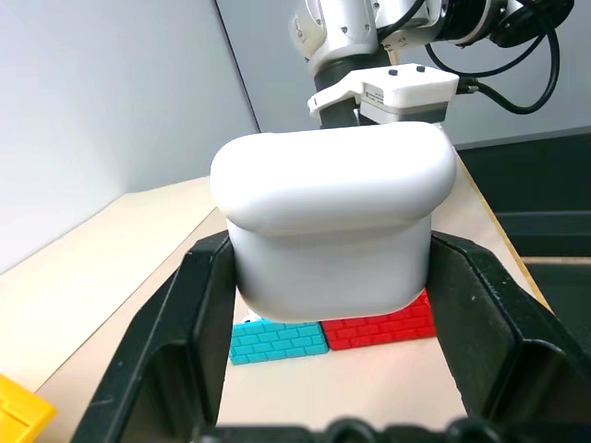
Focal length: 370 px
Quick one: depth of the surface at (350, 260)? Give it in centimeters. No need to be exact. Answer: The surface at (350, 260) has a depth from the camera of 9 centimetres.
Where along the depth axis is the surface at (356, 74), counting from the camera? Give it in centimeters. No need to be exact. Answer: In this image, the depth of the surface at (356, 74) is roughly 22 centimetres.
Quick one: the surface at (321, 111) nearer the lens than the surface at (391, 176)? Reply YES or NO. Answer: NO
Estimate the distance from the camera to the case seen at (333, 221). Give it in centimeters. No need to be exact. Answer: Along the camera's viewing axis, the case seen at (333, 221) is 7 centimetres out.
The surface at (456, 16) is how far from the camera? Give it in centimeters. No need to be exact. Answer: The surface at (456, 16) lies at roughly 31 centimetres from the camera.
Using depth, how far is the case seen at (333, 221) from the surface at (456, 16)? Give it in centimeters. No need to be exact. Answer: The distance separating the case seen at (333, 221) and the surface at (456, 16) is roughly 33 centimetres.
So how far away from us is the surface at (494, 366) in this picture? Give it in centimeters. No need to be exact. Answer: In camera coordinates, the surface at (494, 366) has a depth of 6 centimetres.
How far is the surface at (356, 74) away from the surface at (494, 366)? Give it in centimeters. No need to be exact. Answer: The surface at (356, 74) and the surface at (494, 366) are 20 centimetres apart.
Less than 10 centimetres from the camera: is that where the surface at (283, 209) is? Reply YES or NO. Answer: YES
